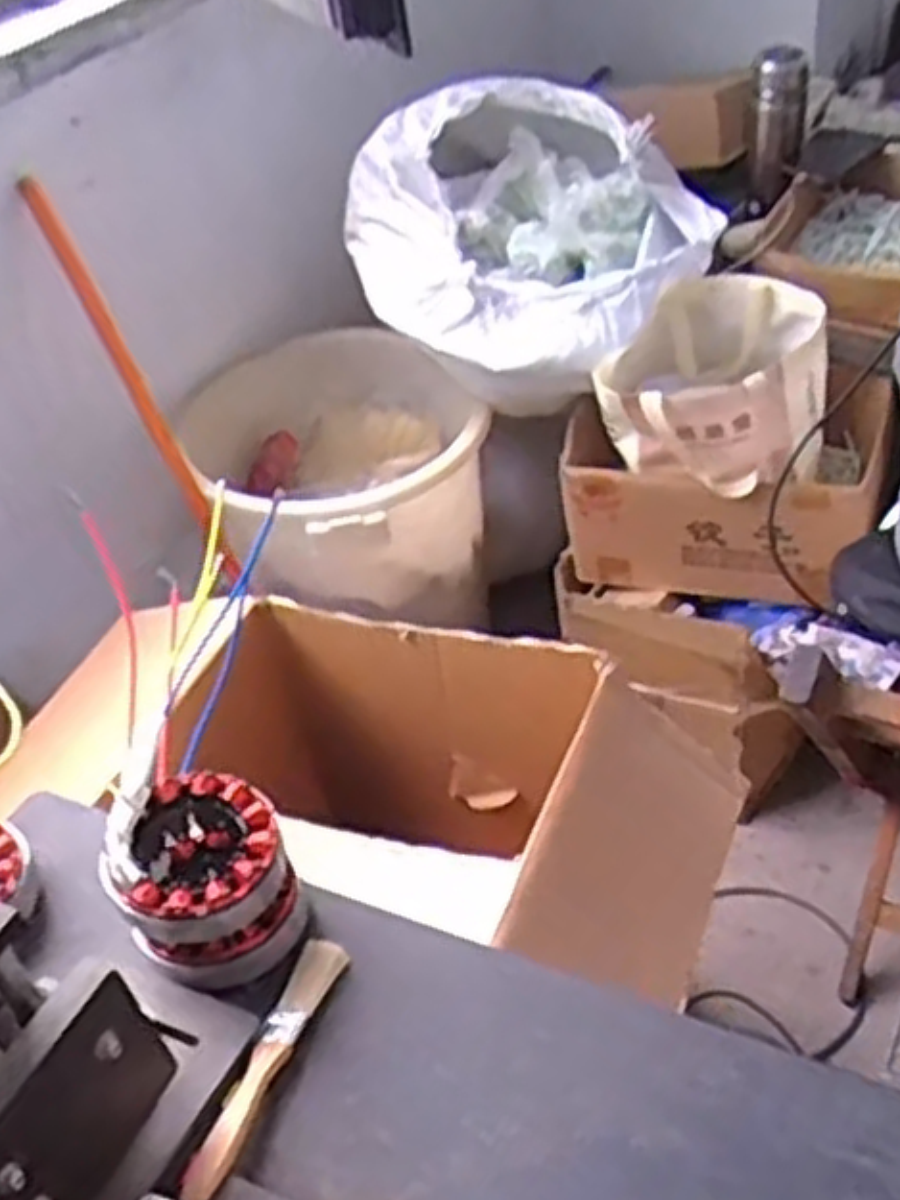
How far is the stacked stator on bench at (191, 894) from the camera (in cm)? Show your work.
Endpoints: (167, 778), (241, 987)
Real size ≈ 11.6 cm
Size in pixels = √((241 − 167)² + (987 − 778)²) = 222 px
Focal length ≈ 1240 px
Depth = focal length × real size / size in pixels = 1240 × 11.6 / 222 = 64.8 cm
